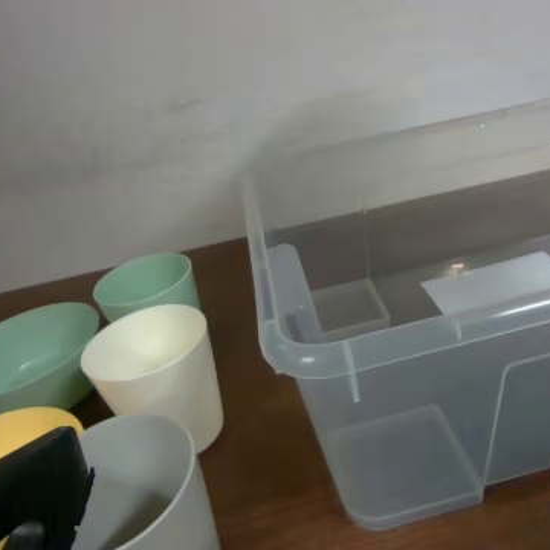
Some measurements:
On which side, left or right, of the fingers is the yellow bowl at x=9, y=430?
Left.
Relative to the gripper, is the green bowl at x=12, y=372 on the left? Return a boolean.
True
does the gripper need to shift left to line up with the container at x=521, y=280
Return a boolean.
False
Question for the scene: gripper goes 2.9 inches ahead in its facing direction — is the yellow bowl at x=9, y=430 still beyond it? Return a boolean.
True
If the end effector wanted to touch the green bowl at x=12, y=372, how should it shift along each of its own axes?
11.0 inches left / 7.7 inches down / 11.1 inches forward.
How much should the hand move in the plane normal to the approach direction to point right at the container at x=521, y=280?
6.7 inches right / 4.8 inches down.
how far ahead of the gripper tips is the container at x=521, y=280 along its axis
12.6 inches.
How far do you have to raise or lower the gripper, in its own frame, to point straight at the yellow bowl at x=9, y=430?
6.1 inches down.
